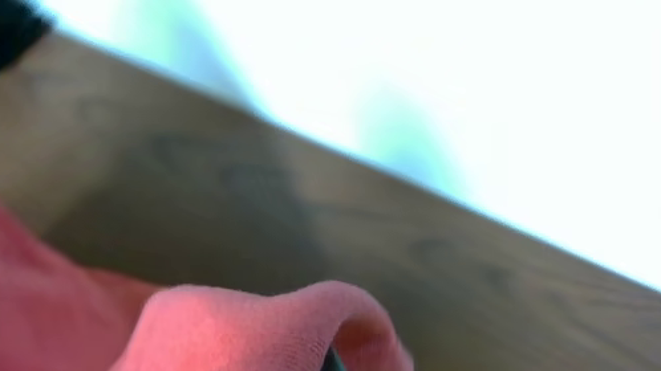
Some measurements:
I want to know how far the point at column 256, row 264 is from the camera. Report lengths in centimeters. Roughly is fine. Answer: 45 centimeters
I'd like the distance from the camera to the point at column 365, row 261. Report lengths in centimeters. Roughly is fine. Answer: 49 centimeters
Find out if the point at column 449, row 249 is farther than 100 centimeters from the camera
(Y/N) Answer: N
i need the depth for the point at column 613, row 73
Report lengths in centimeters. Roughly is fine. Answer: 38 centimeters
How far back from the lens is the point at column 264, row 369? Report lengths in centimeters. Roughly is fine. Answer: 7 centimeters
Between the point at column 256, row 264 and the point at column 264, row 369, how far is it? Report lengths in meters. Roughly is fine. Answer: 0.39 meters
